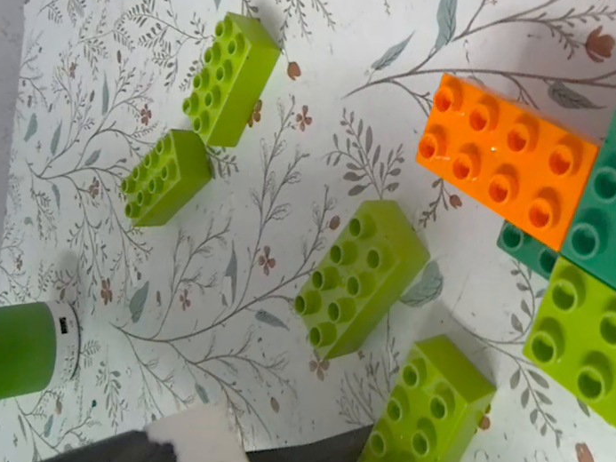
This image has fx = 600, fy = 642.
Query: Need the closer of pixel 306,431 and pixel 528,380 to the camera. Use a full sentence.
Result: Measured from the camera, the closer of pixel 306,431 and pixel 528,380 is pixel 528,380.
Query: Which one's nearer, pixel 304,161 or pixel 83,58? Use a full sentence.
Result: In this photo, of pixel 304,161 and pixel 83,58, the one closer to the camera is pixel 304,161.
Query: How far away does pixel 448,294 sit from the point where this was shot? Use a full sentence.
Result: Seen from the camera, pixel 448,294 lies at a depth of 24.8 cm.
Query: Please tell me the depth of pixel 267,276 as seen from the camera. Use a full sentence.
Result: The z-distance from the camera to pixel 267,276 is 34.6 cm.
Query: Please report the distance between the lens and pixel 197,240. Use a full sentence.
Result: The camera sees pixel 197,240 at a depth of 40.1 cm.
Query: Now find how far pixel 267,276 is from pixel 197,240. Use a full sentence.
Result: The 3D distance between pixel 197,240 and pixel 267,276 comes to 7.3 cm.
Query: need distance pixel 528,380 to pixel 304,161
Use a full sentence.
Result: The distance of pixel 528,380 from pixel 304,161 is about 15.7 cm.
